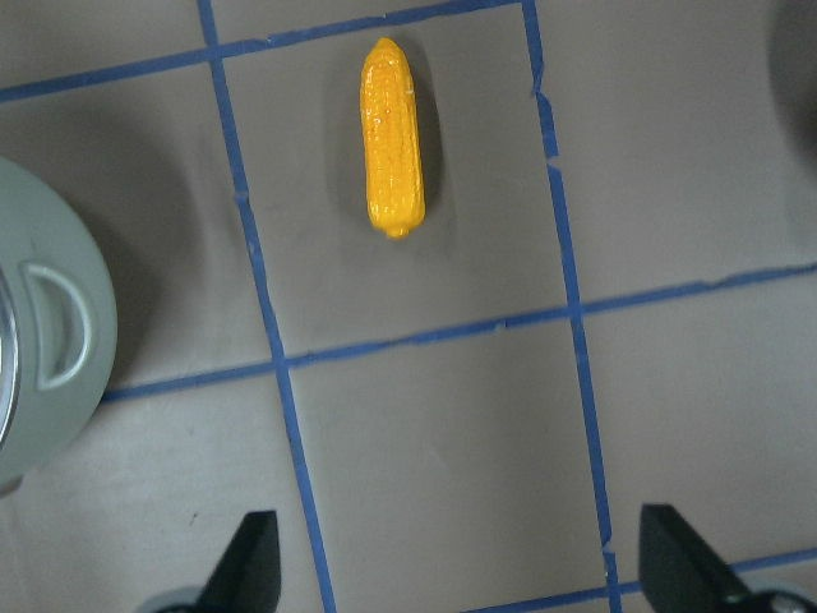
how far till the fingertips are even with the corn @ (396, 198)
Looks like 10.4 inches.

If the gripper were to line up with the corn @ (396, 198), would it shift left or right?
It's left for the corn @ (396, 198).

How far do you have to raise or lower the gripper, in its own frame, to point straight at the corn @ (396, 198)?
The gripper should go 4.3 inches up.

